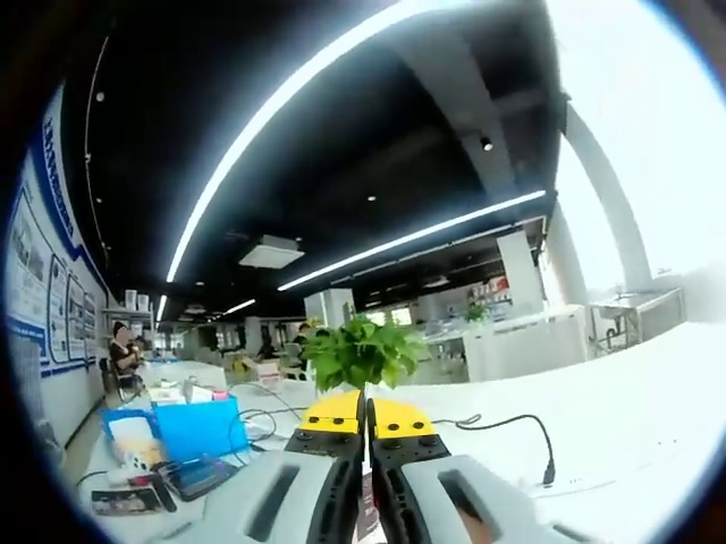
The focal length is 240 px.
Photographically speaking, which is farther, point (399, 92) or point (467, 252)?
point (467, 252)

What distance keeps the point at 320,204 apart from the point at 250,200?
3.131 ft

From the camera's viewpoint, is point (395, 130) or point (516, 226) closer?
point (395, 130)

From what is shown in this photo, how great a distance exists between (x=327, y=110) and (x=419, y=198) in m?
1.852

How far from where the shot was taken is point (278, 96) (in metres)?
1.194

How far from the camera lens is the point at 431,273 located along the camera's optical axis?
5.146 m

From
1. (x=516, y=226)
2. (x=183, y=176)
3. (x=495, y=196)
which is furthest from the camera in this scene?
(x=516, y=226)

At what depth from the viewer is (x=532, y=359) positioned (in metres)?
0.735

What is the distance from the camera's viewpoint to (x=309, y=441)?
0.062 meters

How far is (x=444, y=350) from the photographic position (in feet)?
13.518

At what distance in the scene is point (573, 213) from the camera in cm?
258.0

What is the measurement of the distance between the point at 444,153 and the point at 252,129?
6.570ft

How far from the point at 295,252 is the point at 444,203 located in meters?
2.509

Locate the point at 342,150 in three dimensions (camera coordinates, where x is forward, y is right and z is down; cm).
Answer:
(221.7, -36.9, -134.6)

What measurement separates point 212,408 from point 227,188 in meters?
2.772

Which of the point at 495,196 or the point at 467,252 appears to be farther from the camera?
the point at 467,252

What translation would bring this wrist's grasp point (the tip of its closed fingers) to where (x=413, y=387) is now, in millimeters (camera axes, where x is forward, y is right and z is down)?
(795, 137, 390)

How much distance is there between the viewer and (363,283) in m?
5.388

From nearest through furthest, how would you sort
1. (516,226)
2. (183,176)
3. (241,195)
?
(183,176) → (241,195) → (516,226)

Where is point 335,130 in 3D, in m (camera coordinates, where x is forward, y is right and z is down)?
(1.951, -0.404, -1.422)

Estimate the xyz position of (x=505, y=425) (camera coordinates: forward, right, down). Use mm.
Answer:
(400, 279, 318)

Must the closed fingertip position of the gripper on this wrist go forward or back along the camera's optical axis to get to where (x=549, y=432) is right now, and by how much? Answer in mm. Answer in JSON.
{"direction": "forward", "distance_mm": 172}

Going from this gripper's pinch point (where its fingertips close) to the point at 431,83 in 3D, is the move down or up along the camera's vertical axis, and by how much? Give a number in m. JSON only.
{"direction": "up", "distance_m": 1.730}

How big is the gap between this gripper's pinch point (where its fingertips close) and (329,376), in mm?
531

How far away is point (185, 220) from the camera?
2528 mm

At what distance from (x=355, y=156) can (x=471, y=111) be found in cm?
131.4

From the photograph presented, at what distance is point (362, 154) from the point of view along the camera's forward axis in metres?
2.324
